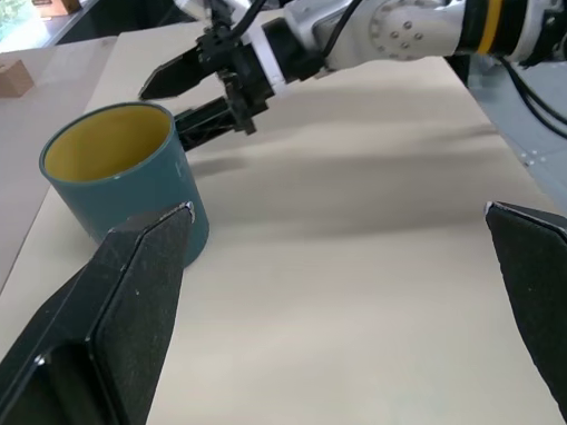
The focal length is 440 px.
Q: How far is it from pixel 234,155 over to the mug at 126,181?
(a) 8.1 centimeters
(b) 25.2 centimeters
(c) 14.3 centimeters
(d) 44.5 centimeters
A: (c) 14.3 centimeters
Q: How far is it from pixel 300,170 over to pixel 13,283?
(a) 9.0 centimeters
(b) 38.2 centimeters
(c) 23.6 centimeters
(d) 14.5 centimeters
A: (c) 23.6 centimeters
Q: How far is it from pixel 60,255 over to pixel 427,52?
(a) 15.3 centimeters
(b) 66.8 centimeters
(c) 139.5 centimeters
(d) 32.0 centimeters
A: (d) 32.0 centimeters
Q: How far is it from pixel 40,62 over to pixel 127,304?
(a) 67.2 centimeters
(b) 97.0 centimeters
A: (a) 67.2 centimeters
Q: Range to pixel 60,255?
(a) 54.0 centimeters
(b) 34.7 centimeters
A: (b) 34.7 centimeters
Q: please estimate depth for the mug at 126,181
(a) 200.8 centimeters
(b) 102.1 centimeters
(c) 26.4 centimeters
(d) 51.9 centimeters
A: (c) 26.4 centimeters
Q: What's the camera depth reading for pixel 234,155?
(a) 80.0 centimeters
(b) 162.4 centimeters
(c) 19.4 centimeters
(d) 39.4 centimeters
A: (d) 39.4 centimeters
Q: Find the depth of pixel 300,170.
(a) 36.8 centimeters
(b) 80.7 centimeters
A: (a) 36.8 centimeters
